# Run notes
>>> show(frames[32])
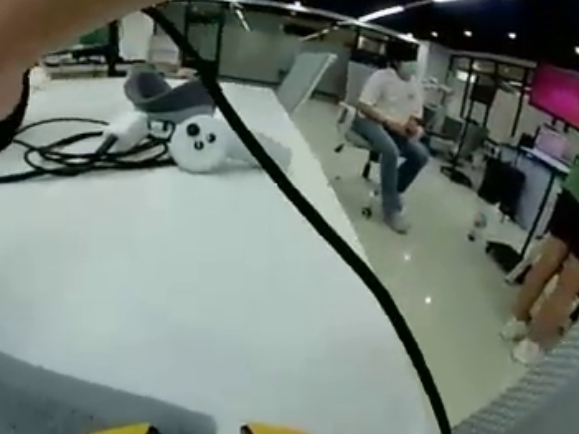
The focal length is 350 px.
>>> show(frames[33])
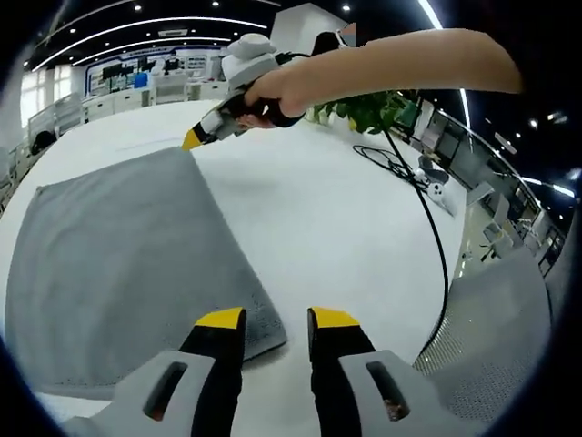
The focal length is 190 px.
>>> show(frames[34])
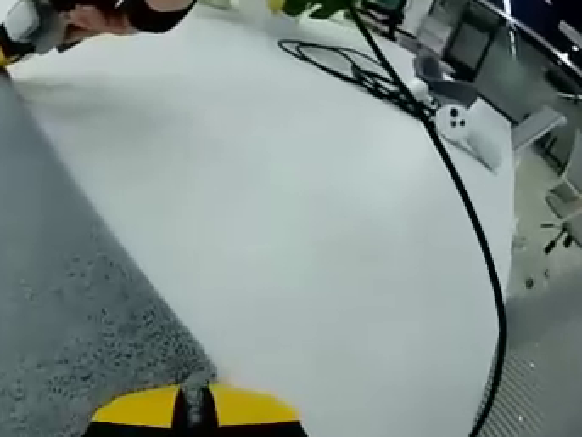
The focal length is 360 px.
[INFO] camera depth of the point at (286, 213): 0.2 m
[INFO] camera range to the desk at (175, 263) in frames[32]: 0.2 m
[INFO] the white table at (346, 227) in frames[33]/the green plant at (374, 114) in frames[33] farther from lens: the green plant
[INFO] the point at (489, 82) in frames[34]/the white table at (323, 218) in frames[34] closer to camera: the white table at (323, 218) in frames[34]
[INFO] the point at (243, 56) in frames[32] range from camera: 5.9 m
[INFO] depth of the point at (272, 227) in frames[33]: 0.2 m
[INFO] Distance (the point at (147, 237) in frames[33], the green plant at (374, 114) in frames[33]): 0.7 m
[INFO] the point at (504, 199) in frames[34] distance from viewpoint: 0.5 m
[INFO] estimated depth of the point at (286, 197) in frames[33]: 0.3 m
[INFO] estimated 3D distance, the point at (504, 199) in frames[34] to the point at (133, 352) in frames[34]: 0.5 m
